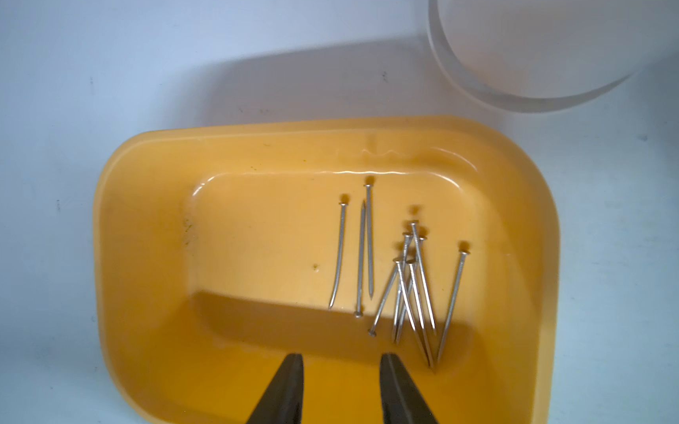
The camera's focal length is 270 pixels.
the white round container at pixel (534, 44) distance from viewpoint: 15.0 centimeters.
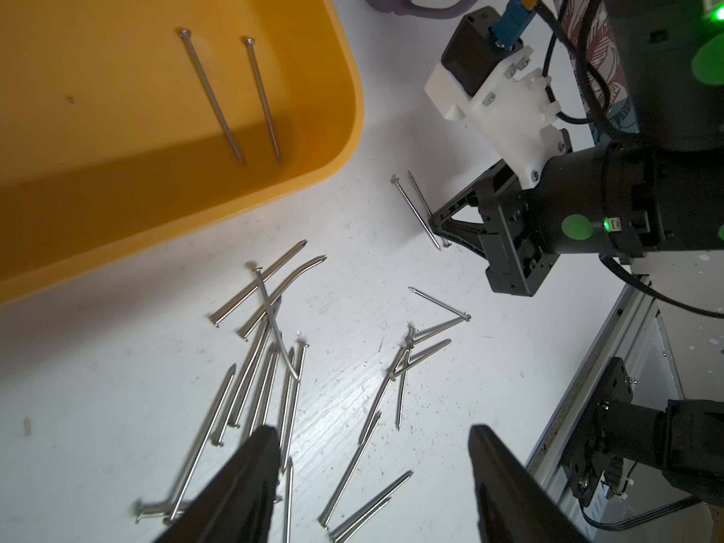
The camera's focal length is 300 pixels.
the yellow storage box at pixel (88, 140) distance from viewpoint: 15.6 centimeters.
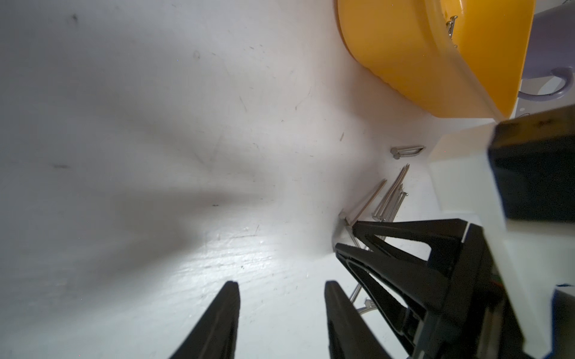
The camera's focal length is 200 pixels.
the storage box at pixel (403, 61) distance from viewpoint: 13.7 centimeters.
